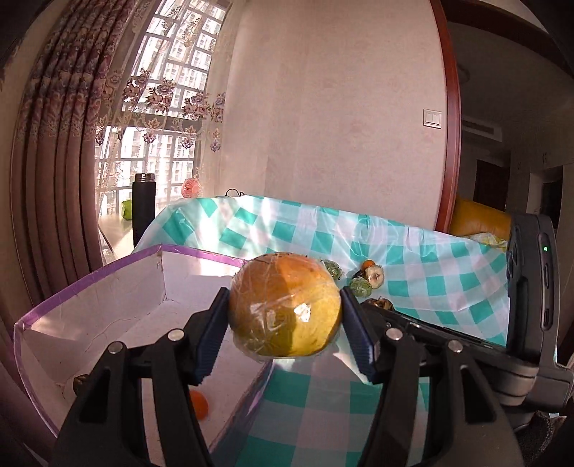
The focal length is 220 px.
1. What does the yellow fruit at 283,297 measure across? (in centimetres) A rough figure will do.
around 5 centimeters
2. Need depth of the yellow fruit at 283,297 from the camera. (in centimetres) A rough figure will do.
around 9 centimeters
